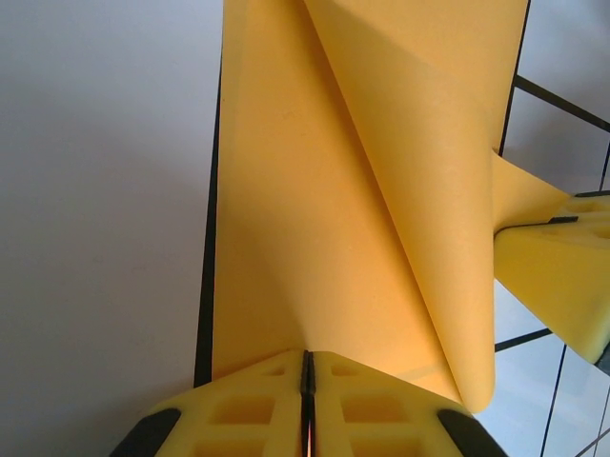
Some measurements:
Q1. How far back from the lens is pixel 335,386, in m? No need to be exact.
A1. 0.07 m or so.

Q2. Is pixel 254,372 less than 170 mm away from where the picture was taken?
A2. yes

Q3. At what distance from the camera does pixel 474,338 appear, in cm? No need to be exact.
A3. Pixel 474,338 sits about 11 cm away.

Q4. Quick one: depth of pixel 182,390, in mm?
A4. 78 mm.

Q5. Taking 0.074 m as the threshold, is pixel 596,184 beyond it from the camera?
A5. yes

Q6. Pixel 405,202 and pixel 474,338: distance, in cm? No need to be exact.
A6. Best guess: 5 cm.

